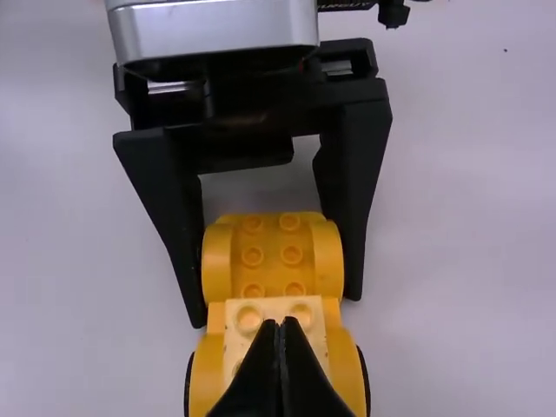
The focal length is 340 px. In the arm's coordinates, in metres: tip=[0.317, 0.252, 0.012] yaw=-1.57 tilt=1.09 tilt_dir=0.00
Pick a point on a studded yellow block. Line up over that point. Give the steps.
Studded yellow block: at (287, 254)
Where the gripper would land: (280, 375)
Offset right in the picture ≈ 0.003 m
Offset up in the picture ≈ 0.041 m
Picture right, in the arm's axes = (cos(yaw), sin(yaw)) = (cos(-1.57), sin(-1.57)) = (0.001, -1.000)
Picture up, in the arm's axes = (-sin(yaw), cos(yaw)) = (1.000, 0.001)
Move = offset right × picture right + offset up × picture up = 0.003 × (0.001, -1.000) + 0.041 × (1.000, 0.001) = (0.041, -0.003) m
Target = tip + move = (0.317, 0.252) + (0.041, -0.003) = (0.358, 0.249) m
Length of the move = √(0.041² + (-0.003)²) = 0.041 m
Already lined up (within 0.02 m)? 0.041 ≥ 0.02, so no
